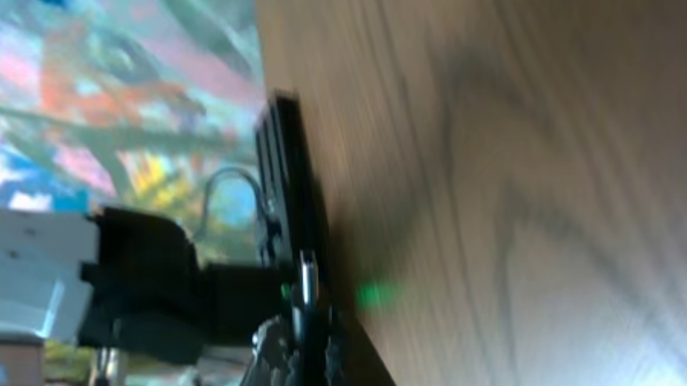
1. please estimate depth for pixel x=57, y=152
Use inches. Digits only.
39
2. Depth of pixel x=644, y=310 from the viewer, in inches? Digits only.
7
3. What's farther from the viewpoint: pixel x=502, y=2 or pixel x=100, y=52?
pixel x=100, y=52
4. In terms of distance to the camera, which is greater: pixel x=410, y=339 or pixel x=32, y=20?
pixel x=32, y=20
